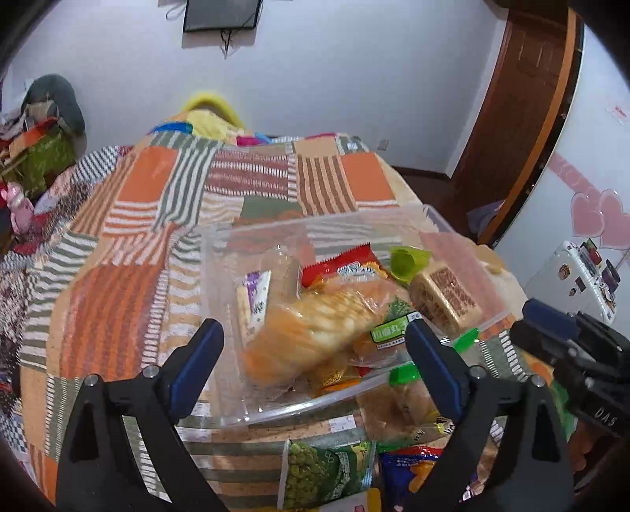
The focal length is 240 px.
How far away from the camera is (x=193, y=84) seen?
985 mm

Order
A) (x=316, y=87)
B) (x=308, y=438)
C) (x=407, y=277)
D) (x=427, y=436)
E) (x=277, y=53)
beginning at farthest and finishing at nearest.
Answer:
(x=316, y=87) > (x=277, y=53) > (x=407, y=277) > (x=308, y=438) > (x=427, y=436)

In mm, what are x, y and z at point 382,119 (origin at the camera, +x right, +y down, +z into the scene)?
(482, -979, 1510)

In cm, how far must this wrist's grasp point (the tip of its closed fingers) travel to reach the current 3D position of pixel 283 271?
6.9

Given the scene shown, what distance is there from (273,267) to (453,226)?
1.725 meters

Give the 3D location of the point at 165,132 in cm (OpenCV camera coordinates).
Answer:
(-41.7, -34.0, 51.6)

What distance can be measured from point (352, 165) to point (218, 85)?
1.087 meters

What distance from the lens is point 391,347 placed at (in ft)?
0.481

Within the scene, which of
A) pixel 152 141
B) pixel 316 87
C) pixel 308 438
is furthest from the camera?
pixel 316 87

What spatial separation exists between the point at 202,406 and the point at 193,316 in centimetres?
8.8

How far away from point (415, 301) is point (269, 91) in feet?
4.747

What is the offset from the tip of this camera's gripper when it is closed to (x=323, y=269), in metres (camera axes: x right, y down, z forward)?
(0.009, -0.020, 0.115)

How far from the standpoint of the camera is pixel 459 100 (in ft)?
4.827

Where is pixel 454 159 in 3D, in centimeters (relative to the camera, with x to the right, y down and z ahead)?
(133.6, -91.3, 191.5)

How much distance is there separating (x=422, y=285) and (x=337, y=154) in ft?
1.648

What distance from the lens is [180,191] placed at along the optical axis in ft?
1.436

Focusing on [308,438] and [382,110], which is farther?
[382,110]

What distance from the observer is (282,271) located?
0.191 meters

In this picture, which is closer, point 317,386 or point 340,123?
point 317,386

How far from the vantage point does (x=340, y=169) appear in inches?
22.88

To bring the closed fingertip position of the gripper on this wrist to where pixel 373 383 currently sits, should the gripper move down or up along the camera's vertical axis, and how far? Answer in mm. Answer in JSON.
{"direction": "down", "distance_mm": 41}

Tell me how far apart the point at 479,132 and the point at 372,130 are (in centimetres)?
104.3

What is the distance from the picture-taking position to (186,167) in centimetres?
47.1

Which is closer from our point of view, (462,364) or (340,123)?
(462,364)

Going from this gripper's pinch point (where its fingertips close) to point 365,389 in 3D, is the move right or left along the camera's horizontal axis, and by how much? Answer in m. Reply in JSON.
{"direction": "right", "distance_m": 0.029}

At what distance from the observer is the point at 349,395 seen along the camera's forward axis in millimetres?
120

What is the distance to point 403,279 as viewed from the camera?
22.9 cm
